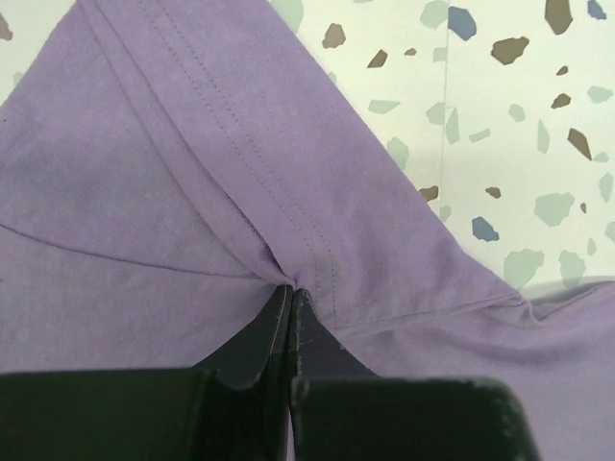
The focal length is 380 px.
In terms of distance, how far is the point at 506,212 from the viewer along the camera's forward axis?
0.566 feet

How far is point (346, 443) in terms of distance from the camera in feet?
0.099

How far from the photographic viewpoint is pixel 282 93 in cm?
14.5

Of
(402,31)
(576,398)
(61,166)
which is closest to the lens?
(61,166)

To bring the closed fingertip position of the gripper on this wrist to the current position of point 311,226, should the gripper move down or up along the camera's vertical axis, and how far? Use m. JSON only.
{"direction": "up", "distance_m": 0.027}

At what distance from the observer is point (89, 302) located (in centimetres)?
13.9

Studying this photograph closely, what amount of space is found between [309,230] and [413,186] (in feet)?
0.159

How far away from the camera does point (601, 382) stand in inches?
7.35

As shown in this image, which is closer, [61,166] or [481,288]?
[61,166]

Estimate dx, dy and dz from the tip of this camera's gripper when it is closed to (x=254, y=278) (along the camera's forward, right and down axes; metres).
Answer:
(0.001, -0.016, -0.007)

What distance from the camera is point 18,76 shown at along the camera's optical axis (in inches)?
5.16

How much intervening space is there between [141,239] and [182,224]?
0.016 metres

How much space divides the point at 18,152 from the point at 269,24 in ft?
0.334

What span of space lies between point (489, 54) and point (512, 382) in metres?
0.152

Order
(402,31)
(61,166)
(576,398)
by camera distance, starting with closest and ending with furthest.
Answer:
(61,166)
(402,31)
(576,398)

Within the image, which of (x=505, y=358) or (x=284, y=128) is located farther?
(x=505, y=358)

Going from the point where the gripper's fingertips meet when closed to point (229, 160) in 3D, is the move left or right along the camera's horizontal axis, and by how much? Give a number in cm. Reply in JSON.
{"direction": "left", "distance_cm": 2.4}

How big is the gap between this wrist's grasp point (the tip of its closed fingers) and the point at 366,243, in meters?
0.037

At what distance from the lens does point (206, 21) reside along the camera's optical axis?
0.139 m

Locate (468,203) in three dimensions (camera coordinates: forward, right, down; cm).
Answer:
(16.8, 7.0, -1.4)

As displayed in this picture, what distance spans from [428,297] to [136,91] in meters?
0.141

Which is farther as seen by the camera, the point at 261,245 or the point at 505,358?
the point at 505,358

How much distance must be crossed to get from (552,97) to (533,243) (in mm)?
69

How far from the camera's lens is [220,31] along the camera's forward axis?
140 mm

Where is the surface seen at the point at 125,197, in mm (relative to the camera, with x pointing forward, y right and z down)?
(138, -70, -13)

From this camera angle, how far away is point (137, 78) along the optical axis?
137mm

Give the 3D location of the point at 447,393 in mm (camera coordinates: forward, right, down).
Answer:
(33, 12, 14)
